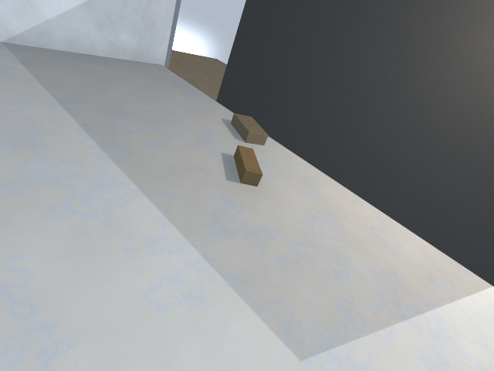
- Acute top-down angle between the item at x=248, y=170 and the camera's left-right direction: 80 deg
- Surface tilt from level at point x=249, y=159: 0 deg
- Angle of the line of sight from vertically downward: 59 deg
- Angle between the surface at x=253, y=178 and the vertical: 0 deg
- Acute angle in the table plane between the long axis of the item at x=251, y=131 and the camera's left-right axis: 66 deg
